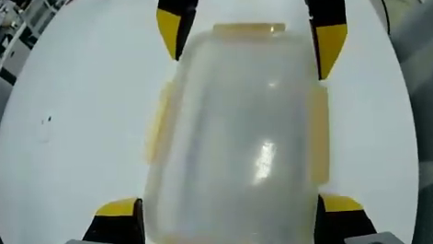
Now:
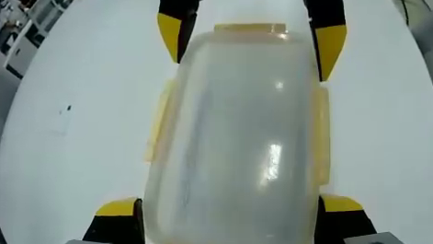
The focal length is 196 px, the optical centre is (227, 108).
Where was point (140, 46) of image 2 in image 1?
[109, 60]
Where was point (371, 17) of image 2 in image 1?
hidden
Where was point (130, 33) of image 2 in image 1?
[102, 46]
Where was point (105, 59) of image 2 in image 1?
[81, 71]
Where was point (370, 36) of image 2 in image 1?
hidden
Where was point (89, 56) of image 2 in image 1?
[69, 68]
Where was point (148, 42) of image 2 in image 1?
[116, 56]
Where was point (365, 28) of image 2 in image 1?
hidden
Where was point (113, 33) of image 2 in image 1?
[90, 45]
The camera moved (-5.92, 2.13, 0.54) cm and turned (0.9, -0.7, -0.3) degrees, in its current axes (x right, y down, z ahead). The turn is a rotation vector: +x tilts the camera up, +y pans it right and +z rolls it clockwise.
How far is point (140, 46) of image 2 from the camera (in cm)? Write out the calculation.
Match in image 1: (109, 60)
Lens distortion: too large to triangulate
Depth by eye ≈ 28.6 cm
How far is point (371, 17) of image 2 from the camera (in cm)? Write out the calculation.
Match in image 1: hidden, so can't triangulate
Depth by eye ≈ 22.5 cm
